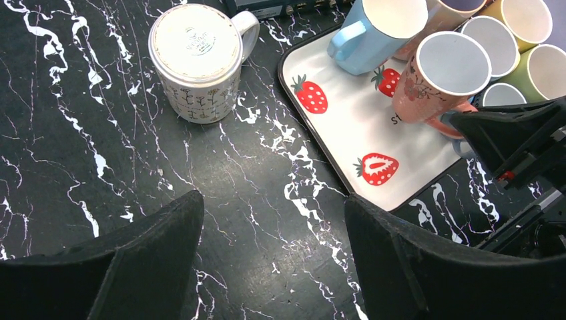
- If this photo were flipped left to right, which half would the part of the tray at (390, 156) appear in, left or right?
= left
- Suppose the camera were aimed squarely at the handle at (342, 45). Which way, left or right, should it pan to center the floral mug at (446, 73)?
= right
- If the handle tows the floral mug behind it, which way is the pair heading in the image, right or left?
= left
